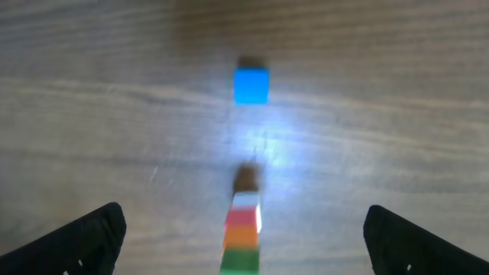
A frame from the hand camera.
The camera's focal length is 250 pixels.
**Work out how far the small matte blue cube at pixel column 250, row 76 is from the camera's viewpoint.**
I'd estimate 19.7 cm.

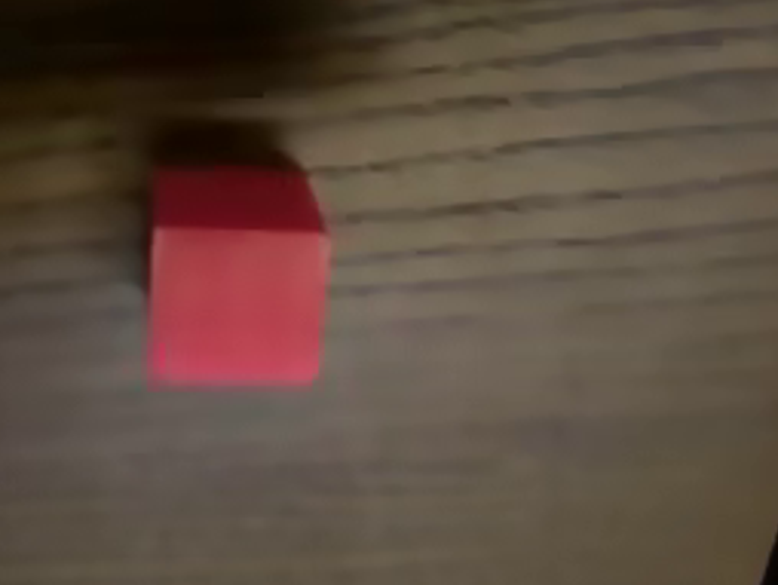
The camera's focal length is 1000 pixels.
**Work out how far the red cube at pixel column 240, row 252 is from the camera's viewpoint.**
I'd estimate 14.4 cm.

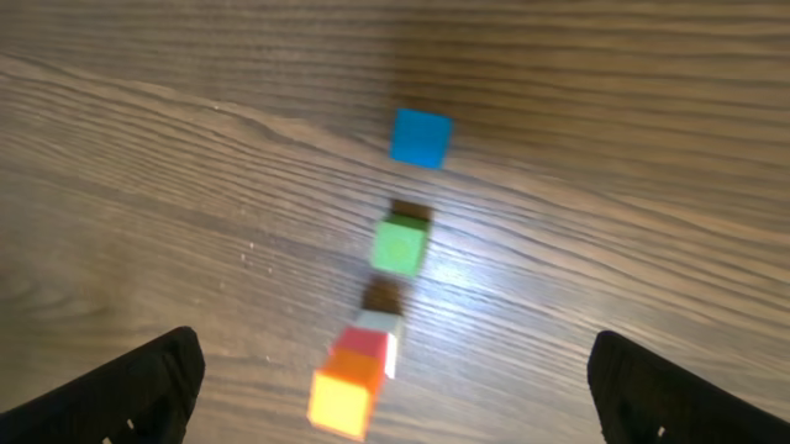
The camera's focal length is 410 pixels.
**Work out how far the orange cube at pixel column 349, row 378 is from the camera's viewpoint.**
I'd estimate 18.6 cm.

